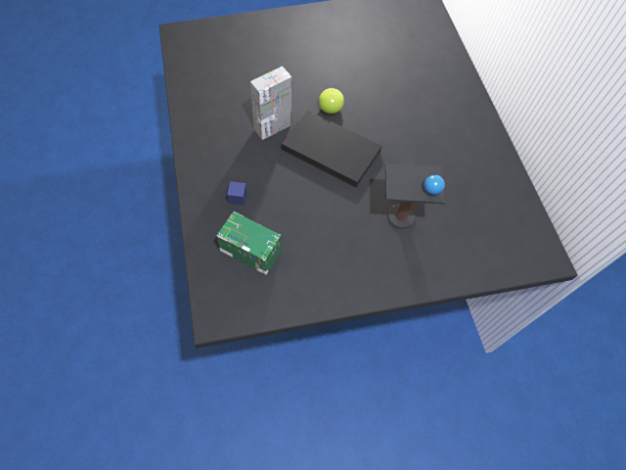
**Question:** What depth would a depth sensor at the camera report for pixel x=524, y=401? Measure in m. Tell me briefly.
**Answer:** Roughly 1.66 m from the viewpoint.

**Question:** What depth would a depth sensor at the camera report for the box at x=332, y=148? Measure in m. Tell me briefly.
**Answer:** Roughly 1.28 m from the viewpoint.

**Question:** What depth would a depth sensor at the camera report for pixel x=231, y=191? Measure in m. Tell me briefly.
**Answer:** Roughly 1.19 m from the viewpoint.

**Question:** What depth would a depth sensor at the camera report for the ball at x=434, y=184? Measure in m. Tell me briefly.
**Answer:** Roughly 1.05 m from the viewpoint.

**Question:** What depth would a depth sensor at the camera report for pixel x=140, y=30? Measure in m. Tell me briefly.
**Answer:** Roughly 2.35 m from the viewpoint.

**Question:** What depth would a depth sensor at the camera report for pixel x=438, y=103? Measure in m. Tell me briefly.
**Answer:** Roughly 1.39 m from the viewpoint.

